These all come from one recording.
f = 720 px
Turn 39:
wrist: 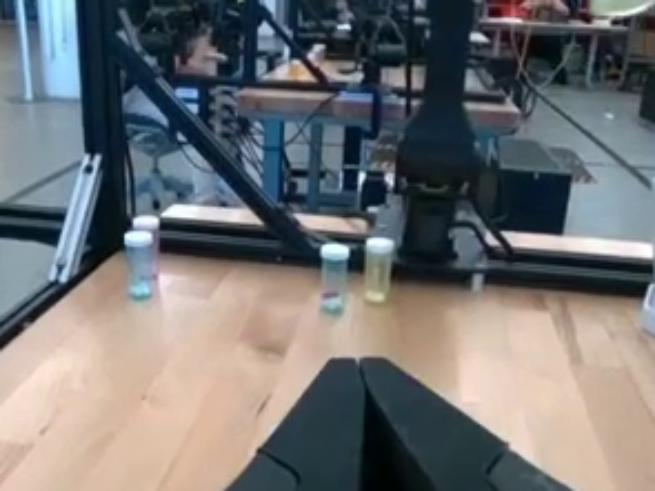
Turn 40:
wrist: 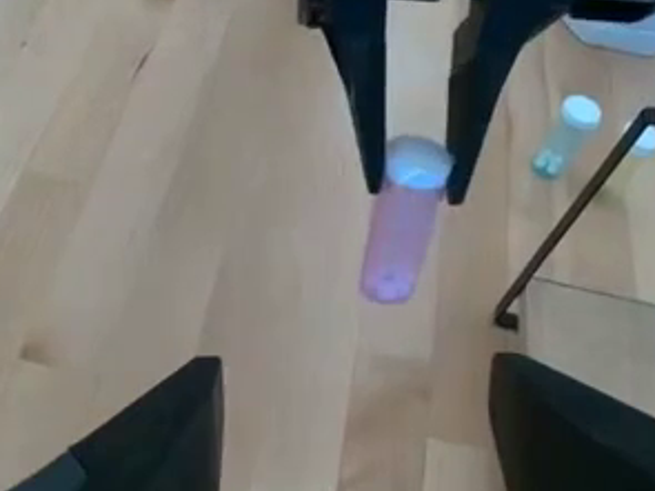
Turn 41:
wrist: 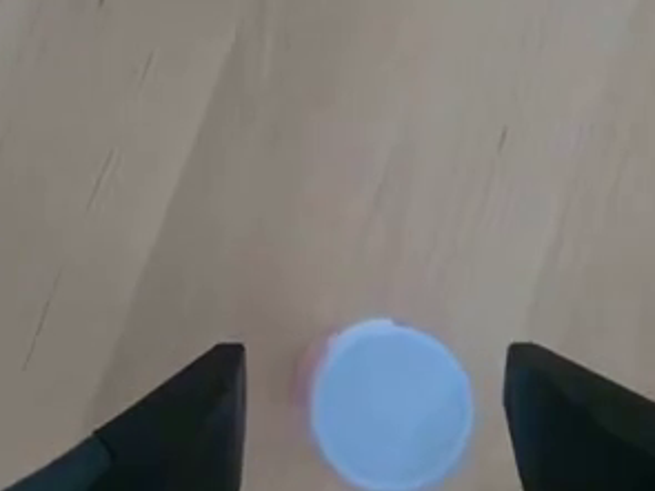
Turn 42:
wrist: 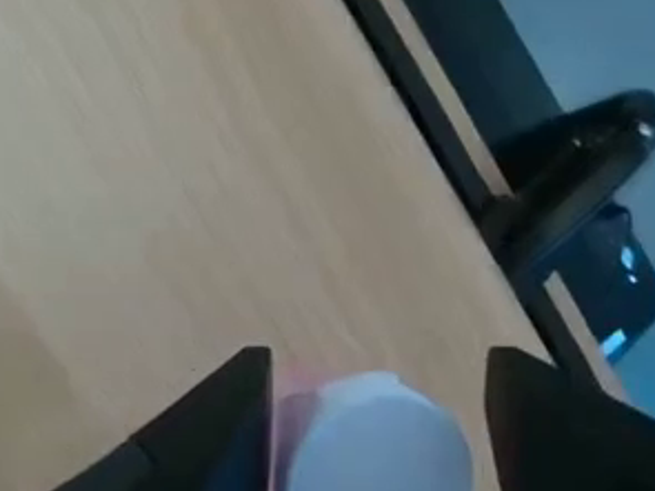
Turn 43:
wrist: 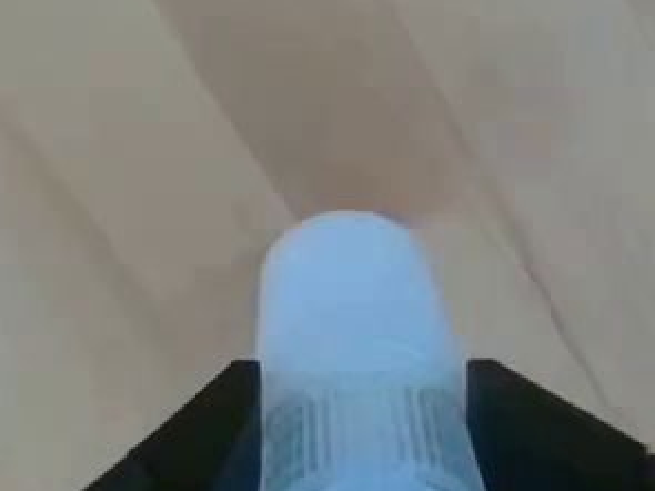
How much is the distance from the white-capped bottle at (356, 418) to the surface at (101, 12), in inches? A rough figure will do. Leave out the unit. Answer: 5
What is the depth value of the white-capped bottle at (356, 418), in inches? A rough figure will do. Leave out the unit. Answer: 4
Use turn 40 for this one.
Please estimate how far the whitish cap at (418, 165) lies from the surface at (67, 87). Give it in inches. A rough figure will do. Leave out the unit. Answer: 14
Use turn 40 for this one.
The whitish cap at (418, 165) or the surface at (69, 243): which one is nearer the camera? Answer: whitish cap at (418, 165)
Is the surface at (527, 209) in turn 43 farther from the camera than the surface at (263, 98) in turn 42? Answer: Yes.
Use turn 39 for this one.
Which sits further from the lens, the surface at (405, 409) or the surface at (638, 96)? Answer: surface at (638, 96)
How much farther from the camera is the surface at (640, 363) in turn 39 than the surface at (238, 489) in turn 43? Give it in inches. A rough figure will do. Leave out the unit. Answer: 22
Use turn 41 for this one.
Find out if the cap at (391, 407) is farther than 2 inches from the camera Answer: Yes.
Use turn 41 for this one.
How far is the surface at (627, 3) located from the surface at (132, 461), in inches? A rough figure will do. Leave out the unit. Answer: 7
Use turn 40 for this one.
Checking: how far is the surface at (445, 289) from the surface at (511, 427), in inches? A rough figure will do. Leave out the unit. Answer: 15
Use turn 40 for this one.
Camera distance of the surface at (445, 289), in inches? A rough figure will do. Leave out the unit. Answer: 19
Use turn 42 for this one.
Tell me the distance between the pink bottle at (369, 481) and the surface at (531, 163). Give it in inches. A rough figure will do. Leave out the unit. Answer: 5
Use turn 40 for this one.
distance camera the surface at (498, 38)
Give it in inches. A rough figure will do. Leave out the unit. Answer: 10
